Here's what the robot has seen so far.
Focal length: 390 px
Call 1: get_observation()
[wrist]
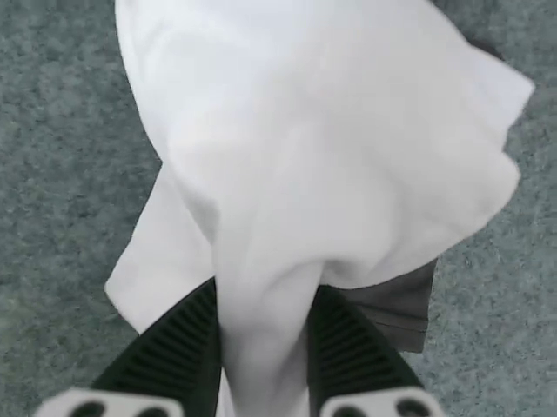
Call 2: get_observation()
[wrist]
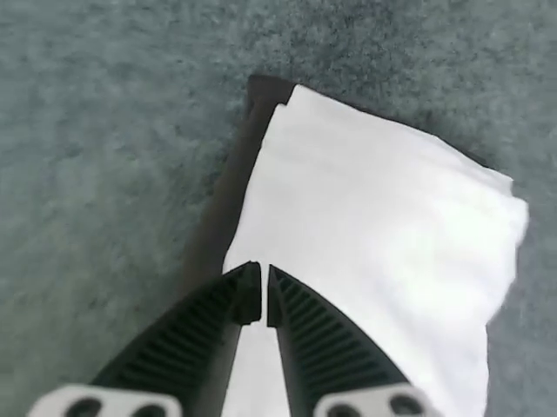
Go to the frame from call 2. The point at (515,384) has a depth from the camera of 10.7 inches.
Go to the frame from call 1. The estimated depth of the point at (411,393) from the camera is 2.9 inches.
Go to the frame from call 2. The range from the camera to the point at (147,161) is 7.8 inches.
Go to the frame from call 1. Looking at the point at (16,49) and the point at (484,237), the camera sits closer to the point at (16,49).
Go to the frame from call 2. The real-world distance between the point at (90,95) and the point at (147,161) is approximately 1.6 inches.
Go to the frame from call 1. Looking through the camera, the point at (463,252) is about 9.9 inches away.
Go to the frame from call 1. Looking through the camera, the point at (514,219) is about 10.0 inches away.
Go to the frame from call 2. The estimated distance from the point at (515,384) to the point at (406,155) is 7.3 inches.
